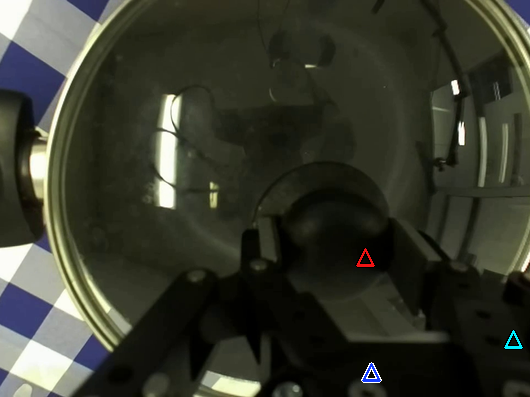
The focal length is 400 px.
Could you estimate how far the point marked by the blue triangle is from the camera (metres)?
Around 0.08 meters
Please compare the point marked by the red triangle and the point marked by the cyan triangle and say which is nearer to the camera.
The point marked by the cyan triangle
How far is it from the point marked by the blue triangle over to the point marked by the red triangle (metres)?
Around 0.08 meters
